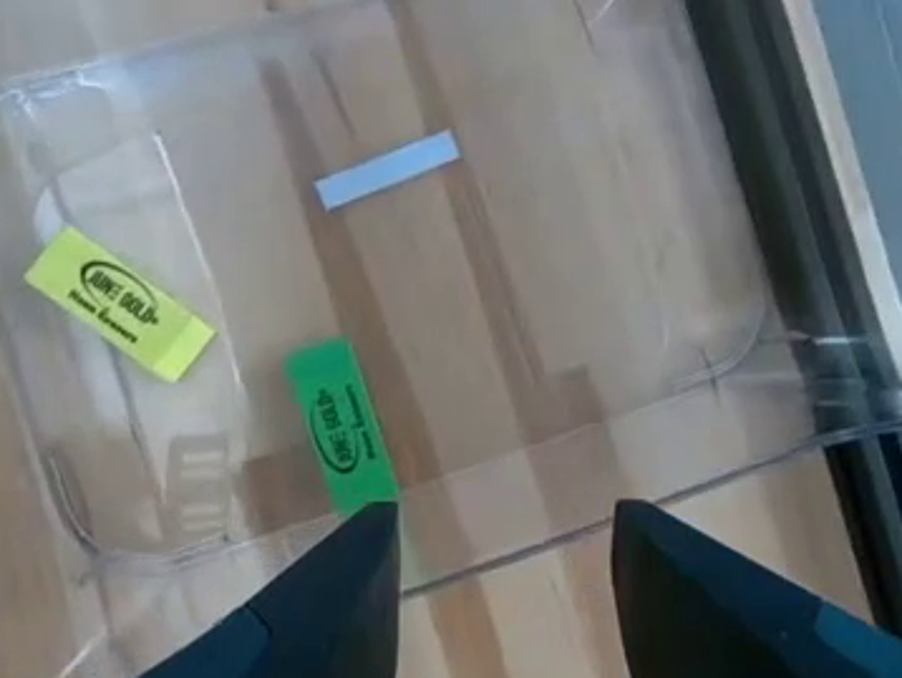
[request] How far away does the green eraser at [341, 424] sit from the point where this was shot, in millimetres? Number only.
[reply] 240
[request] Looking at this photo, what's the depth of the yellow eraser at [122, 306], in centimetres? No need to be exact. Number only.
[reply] 23
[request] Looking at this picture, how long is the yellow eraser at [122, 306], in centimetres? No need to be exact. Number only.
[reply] 5
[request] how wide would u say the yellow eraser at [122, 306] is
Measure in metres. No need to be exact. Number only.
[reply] 0.02
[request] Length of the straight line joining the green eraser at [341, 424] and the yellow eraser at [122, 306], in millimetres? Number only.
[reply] 71
